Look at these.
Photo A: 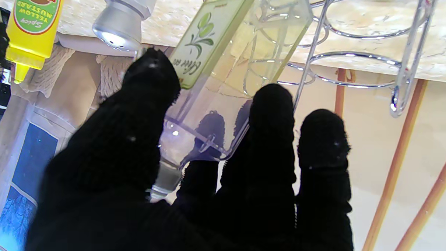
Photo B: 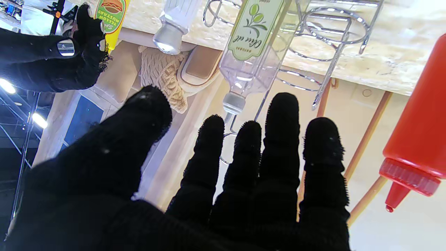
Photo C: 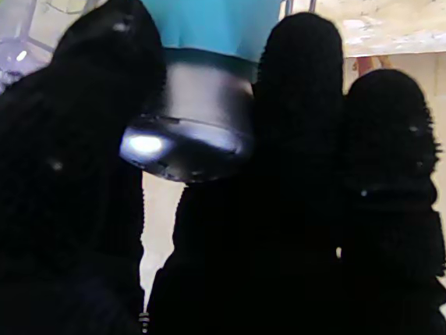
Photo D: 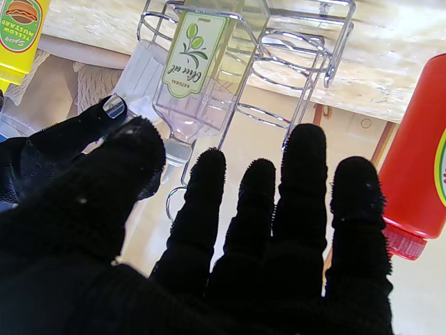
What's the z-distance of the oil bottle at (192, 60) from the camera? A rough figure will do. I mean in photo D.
16 centimeters.
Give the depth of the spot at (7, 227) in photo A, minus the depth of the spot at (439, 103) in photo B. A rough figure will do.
45 centimeters.
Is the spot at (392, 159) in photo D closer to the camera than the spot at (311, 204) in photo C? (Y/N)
N.
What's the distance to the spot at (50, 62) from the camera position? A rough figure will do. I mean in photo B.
21 centimeters.
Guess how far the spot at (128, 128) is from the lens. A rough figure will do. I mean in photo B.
7 centimeters.
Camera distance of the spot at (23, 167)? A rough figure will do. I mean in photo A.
61 centimeters.
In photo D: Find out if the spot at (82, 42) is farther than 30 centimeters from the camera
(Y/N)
Y.
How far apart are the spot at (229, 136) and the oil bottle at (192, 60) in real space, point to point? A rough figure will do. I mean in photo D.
30 centimeters.
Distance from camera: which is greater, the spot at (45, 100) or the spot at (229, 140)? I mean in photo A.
The spot at (45, 100).
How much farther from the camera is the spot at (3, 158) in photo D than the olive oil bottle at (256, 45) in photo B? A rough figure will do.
3 centimeters.
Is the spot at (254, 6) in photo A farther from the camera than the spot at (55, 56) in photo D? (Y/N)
N.
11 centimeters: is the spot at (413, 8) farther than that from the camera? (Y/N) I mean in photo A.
Y.
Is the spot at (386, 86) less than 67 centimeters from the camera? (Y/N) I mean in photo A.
Y.
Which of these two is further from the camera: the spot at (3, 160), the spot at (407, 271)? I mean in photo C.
The spot at (407, 271).
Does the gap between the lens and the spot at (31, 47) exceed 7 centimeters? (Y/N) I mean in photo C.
Y.
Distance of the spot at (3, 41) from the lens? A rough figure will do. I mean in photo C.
11 centimeters.
